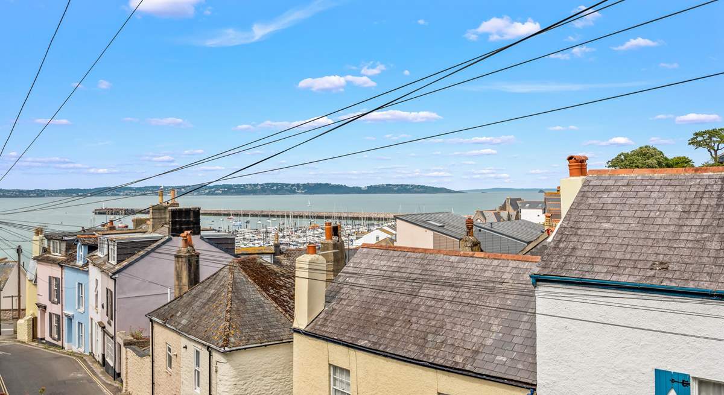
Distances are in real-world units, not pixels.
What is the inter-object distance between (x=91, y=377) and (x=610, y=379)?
96.5ft

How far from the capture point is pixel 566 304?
37.2 ft

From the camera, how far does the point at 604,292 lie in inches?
429

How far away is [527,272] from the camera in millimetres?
14500

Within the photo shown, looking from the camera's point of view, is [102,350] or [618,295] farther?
[102,350]

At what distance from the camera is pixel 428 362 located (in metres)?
13.5

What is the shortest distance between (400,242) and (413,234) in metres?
2.58

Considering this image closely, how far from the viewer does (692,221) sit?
11.0 m

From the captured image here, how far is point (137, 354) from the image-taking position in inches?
987

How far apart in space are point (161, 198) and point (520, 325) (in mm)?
26544

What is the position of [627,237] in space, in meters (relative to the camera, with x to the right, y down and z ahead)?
(5.81, 0.87, 11.48)

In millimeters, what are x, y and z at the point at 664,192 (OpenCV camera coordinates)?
(6912, -124, 11992)

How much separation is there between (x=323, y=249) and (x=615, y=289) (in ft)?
37.4

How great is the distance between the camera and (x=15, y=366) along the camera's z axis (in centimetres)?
3325

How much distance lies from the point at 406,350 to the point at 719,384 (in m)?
7.03

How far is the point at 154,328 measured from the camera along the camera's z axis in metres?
22.2

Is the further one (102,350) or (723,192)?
(102,350)

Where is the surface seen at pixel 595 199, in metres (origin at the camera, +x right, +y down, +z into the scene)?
(5.66, 0.06, 12.73)

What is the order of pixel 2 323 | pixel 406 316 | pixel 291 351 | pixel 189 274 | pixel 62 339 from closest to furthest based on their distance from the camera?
pixel 406 316, pixel 291 351, pixel 189 274, pixel 62 339, pixel 2 323

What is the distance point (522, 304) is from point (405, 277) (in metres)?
4.10

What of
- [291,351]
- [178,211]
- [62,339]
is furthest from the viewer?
[62,339]

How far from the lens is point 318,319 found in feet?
55.9

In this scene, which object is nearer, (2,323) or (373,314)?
(373,314)
